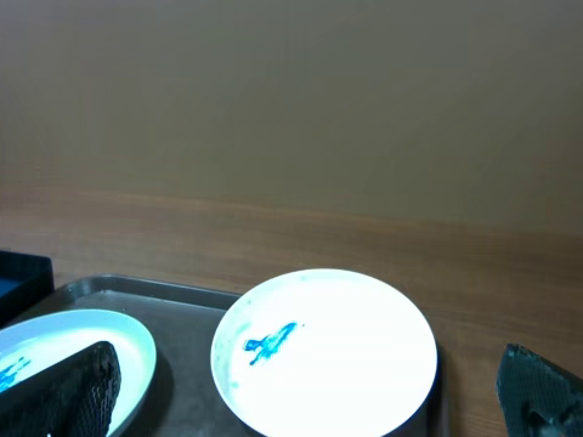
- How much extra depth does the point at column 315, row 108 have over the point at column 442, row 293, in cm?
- 15.4 cm
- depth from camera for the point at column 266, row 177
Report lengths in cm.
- 66.2 cm
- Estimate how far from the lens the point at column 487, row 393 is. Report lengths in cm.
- 30.6 cm
